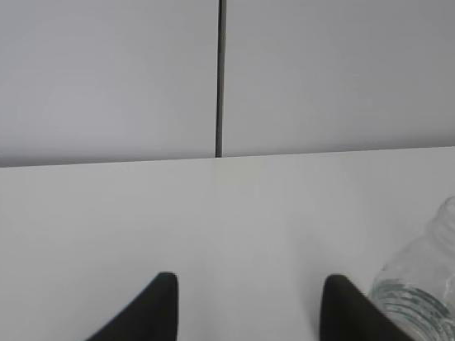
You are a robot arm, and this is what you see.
Q1. L/R offset to the bottle seen at column 441, row 289 from the tips? Reply in plain English.
A1. Roughly 98 mm right for the bottle seen at column 441, row 289.

Q2. How far does the hand have to reach forward to get level with the bottle seen at column 441, row 289? Reply in plain English.
A2. Something like 79 mm.

